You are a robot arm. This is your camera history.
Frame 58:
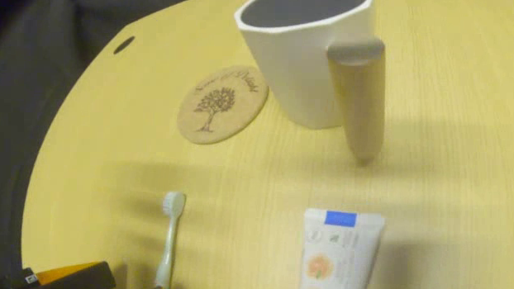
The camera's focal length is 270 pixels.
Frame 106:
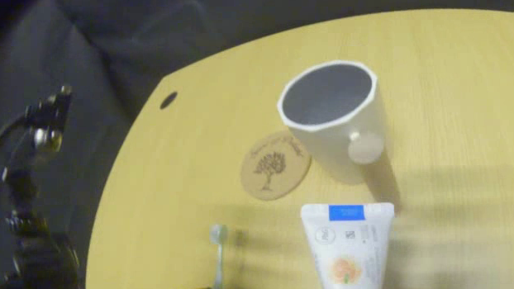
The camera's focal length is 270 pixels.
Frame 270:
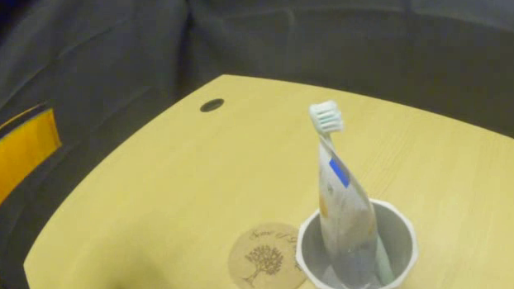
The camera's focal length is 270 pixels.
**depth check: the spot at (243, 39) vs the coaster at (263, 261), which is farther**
The spot at (243, 39).

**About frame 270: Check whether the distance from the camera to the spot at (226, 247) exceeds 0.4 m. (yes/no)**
No.

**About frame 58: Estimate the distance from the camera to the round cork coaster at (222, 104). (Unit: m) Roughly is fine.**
About 0.22 m.

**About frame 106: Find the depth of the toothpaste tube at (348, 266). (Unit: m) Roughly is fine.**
About 0.10 m.

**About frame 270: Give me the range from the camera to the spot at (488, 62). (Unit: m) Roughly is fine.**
About 0.33 m.

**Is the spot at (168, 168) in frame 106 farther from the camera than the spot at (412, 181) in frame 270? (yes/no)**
Yes.

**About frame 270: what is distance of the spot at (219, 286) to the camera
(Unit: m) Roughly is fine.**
About 0.22 m.

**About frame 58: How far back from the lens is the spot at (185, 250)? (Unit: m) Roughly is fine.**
About 0.17 m.

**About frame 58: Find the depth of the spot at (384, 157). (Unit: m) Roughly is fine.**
About 0.15 m.

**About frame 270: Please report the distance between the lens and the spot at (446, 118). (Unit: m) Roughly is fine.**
About 0.37 m.

